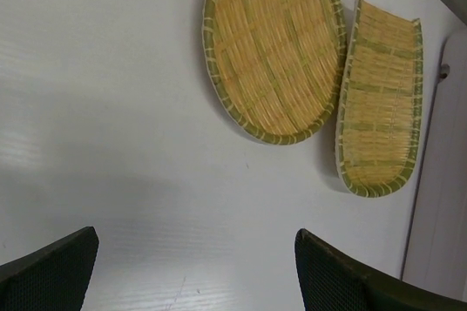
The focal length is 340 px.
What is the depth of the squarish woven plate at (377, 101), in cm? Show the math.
Actual size: about 20.7 cm
Opposite edges: (372, 196), (389, 13)
Apparent size = sqrt((389 - 372)^2 + (196 - 13)^2) = 184 px
Depth = focal length * actual size / apparent size = 340 * 20.7 / 184 = 38.2 cm
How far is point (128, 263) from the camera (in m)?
0.272
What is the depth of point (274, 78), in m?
0.316
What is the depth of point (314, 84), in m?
0.341
